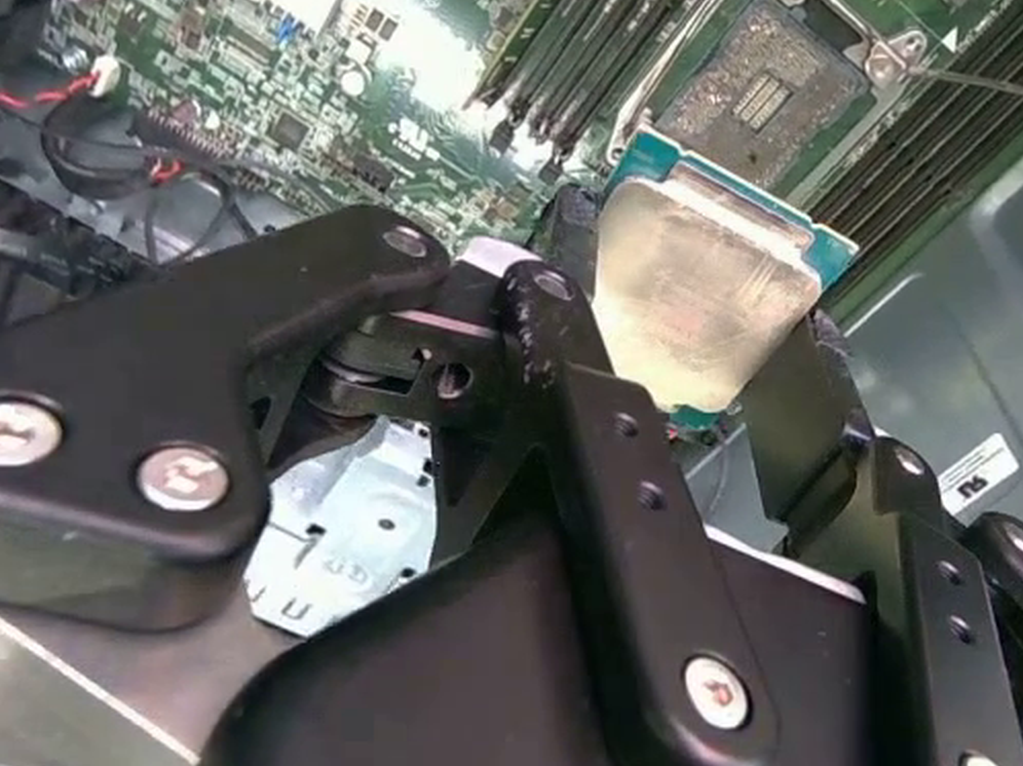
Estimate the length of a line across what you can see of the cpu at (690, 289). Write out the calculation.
Actual size ≈ 4.0 cm
Opposite edges: (596, 236), (781, 340)
Size in pixels = √((781 − 596)² + (340 − 236)²) = 212 px
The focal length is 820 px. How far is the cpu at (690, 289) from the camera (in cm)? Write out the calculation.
Distance = focal length × actual size ÷ size in pixels = 820 × 4.0 ÷ 212 = 15.5 cm
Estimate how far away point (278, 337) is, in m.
0.079
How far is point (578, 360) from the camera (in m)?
0.098
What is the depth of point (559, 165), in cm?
30.5
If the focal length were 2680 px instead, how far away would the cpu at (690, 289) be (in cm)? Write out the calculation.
Distance = focal length × actual size ÷ size in pixels = 2680 × 4.0 ÷ 212 = 50.6 cm
